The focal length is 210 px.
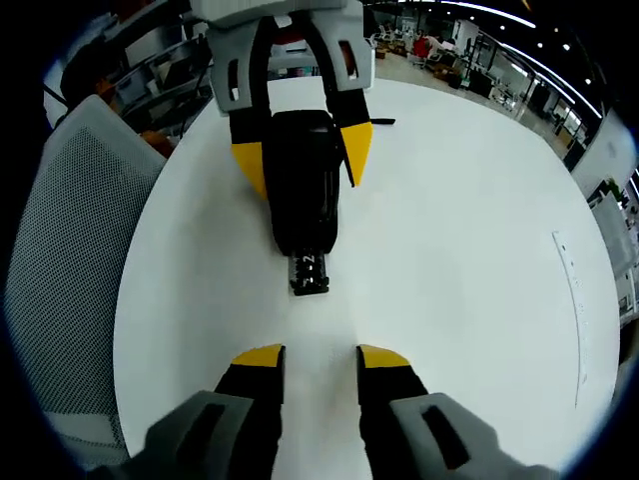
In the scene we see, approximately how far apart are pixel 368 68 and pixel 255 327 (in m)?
0.18

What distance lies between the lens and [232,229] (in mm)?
172

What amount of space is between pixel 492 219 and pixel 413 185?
105 mm

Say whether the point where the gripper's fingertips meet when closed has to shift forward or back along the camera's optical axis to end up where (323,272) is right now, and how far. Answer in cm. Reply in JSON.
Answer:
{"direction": "forward", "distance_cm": 2.0}

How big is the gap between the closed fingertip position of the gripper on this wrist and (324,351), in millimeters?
7

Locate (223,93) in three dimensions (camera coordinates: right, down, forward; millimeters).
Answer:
(-62, -96, 95)

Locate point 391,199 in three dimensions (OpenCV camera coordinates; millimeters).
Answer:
(65, -45, 187)

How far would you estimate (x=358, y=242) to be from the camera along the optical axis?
16.5cm

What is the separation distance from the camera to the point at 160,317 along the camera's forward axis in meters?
0.13

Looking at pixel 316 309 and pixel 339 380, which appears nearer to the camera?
pixel 339 380

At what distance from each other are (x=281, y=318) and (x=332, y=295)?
0.04 meters

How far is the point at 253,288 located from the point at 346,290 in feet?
0.23

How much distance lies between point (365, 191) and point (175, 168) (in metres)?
0.25

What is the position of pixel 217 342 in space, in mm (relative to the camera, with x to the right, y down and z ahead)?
(-76, 68, 128)

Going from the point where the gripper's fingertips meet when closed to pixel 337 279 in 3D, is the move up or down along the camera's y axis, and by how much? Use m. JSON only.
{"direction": "up", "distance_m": 0.039}

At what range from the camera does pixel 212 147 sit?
0.770 ft

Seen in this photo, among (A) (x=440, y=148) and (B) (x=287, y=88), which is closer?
(A) (x=440, y=148)

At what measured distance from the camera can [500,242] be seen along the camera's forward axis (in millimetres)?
166

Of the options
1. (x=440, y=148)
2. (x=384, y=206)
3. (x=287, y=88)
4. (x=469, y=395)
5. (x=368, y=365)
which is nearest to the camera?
(x=368, y=365)

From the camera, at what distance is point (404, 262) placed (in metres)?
0.16

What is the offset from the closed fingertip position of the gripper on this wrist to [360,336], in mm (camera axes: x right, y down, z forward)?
(22, -2, 7)

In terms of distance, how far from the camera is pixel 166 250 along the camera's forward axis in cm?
16.3

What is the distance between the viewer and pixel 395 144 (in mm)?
230

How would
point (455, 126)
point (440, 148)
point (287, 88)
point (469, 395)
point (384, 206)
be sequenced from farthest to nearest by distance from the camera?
point (287, 88)
point (455, 126)
point (440, 148)
point (384, 206)
point (469, 395)

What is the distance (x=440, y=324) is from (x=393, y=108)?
32.9cm

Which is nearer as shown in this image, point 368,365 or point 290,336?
point 368,365

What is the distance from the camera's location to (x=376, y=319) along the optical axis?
0.14 metres
